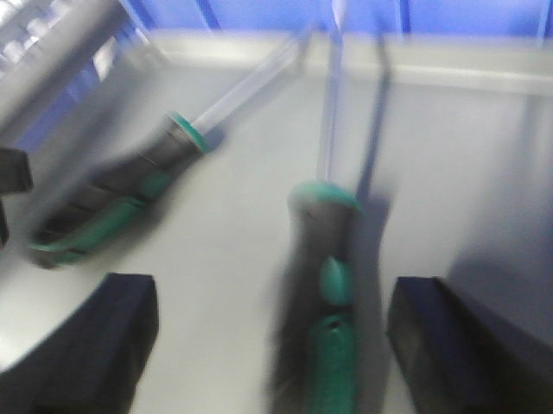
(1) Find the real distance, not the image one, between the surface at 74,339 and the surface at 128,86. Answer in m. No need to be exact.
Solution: 0.28
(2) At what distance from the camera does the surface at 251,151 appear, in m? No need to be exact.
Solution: 0.26
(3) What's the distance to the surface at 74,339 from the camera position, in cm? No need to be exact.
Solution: 8
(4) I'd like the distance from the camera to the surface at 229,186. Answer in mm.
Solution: 252
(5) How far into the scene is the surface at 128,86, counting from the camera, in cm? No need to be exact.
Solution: 33
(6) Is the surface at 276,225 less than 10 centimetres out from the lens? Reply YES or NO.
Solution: NO
